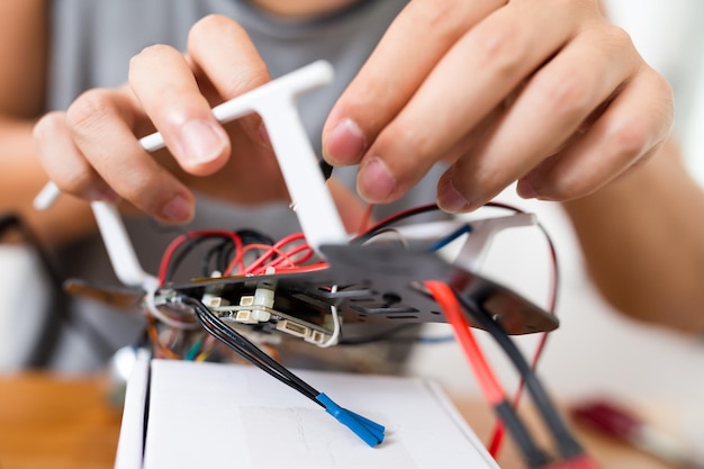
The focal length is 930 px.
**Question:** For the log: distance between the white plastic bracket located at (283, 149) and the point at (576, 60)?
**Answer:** Around 12 cm

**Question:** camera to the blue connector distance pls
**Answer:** Around 36 cm

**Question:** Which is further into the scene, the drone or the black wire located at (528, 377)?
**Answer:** The drone

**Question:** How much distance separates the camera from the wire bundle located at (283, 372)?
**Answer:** Around 37 cm

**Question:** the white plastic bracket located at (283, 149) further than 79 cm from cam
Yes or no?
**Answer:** No

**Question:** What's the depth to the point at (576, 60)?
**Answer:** Around 35 cm

